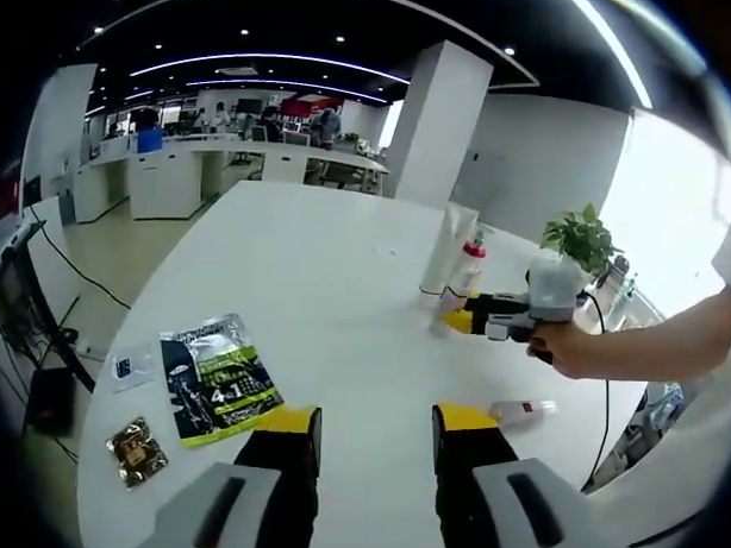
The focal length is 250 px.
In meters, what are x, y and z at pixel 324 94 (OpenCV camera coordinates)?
(-1.029, -4.427, 4.966)

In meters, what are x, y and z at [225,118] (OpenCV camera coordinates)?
(-2.987, -3.393, 4.006)

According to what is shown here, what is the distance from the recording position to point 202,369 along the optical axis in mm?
217

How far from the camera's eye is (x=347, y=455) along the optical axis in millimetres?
187

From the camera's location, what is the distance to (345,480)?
16.4 cm

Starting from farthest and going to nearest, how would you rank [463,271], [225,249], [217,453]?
[225,249]
[463,271]
[217,453]

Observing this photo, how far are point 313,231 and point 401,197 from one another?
7.645 ft

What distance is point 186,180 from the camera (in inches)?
72.09

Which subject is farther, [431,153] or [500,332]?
[431,153]

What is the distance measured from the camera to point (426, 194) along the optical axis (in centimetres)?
275.4

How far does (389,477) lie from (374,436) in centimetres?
4.6

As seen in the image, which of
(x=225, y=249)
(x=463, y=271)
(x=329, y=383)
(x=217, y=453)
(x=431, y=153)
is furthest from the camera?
(x=431, y=153)

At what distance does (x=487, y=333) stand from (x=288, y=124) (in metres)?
4.76

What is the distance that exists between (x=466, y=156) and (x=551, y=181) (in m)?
1.51

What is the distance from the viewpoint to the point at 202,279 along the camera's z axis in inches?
13.59

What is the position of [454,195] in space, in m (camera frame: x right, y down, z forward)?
(1.307, -1.190, 3.472)

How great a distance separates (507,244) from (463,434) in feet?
3.89

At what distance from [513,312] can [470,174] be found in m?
3.53

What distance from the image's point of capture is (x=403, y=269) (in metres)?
0.53

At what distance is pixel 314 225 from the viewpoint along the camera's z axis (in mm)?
627

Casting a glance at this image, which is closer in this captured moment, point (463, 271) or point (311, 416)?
point (311, 416)

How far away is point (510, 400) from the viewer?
279mm

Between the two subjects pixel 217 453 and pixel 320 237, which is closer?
pixel 217 453
